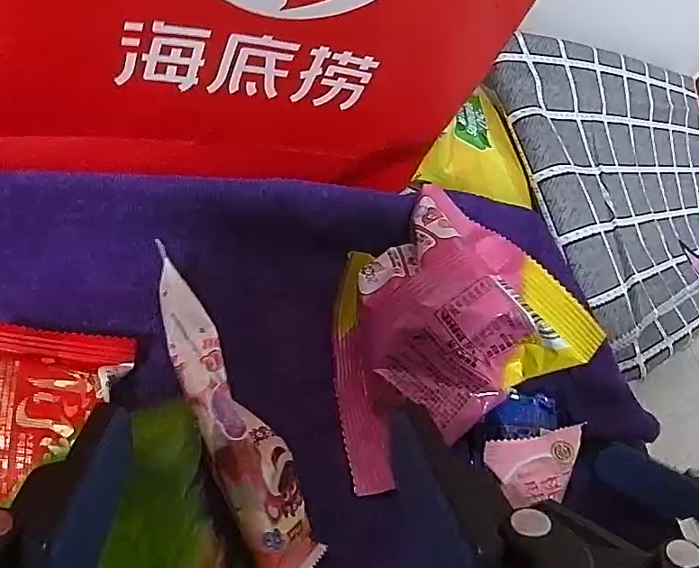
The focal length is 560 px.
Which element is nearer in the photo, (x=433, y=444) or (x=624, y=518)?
(x=433, y=444)

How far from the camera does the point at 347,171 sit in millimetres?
252

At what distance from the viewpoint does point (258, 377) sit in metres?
0.215

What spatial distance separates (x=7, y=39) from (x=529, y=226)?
27.5cm

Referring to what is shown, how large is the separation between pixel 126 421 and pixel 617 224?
13.42 inches

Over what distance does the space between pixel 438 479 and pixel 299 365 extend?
0.139m

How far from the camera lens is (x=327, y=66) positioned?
0.194 m

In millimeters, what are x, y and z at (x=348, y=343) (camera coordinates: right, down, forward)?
(0, 25, 235)

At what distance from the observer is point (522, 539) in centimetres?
7.4

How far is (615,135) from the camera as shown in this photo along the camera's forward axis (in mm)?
386

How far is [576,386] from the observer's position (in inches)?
10.98

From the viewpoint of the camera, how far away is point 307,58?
0.189 metres

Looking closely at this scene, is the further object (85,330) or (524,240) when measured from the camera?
(524,240)

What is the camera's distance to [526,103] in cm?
31.9

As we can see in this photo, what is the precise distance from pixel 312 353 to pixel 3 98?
0.517 feet

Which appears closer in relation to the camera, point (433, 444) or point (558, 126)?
point (433, 444)

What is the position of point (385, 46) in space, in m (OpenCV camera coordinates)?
(0.016, -0.088, 0.195)
